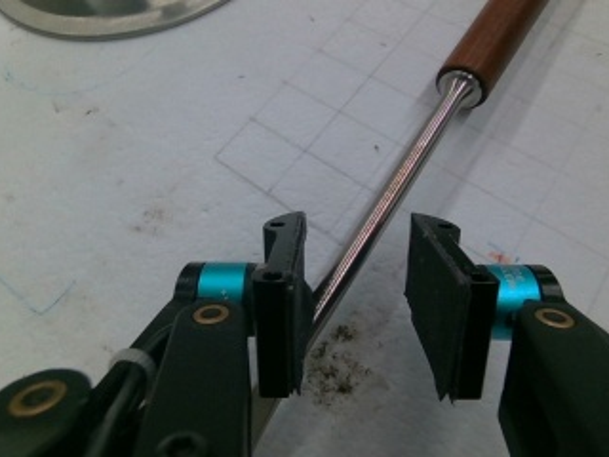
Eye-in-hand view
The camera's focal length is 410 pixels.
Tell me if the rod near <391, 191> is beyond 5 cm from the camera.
Yes.
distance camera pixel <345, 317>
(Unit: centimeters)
11.6 cm.
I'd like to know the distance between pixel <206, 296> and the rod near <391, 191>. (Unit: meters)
0.065 m.
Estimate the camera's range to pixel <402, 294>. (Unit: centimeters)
11.7 cm.
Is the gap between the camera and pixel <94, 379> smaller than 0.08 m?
No.
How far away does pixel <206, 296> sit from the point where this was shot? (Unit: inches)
3.2 in.
